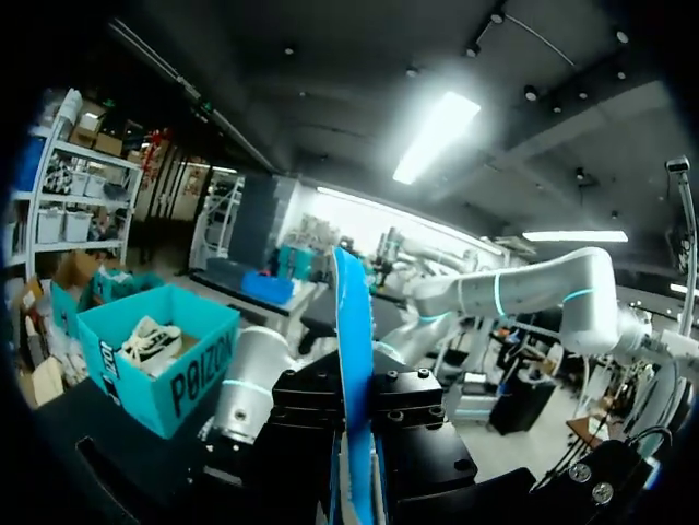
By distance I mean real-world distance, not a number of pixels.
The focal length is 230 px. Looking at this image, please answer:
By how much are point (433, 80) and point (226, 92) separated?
2.71 meters

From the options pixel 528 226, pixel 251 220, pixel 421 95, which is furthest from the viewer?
pixel 528 226

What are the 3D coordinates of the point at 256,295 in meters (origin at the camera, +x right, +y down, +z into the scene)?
(-0.642, 0.177, 1.388)

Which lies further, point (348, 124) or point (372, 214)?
point (372, 214)

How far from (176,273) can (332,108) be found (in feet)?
11.58

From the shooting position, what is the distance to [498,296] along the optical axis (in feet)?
1.37

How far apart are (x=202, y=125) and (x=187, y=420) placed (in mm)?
4624

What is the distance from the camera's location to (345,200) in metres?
4.90

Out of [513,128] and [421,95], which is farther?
[421,95]

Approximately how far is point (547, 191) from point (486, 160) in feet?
3.85

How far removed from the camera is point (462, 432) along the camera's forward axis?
4.689 ft

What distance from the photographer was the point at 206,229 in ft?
11.45

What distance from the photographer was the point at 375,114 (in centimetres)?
264.6

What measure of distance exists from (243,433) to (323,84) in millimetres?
3212

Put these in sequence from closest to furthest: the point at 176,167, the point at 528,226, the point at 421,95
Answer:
1. the point at 421,95
2. the point at 176,167
3. the point at 528,226

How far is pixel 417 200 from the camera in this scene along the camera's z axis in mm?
4521

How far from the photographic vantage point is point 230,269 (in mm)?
1477

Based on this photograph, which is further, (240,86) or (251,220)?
(240,86)

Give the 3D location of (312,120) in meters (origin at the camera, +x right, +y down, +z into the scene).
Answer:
(-0.723, -2.487, 3.283)

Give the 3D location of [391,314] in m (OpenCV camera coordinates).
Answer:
(0.319, 0.410, 2.018)

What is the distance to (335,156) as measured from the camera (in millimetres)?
4430

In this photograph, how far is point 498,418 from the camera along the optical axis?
1455 millimetres

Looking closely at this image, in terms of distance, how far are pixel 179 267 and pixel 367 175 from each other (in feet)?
13.55
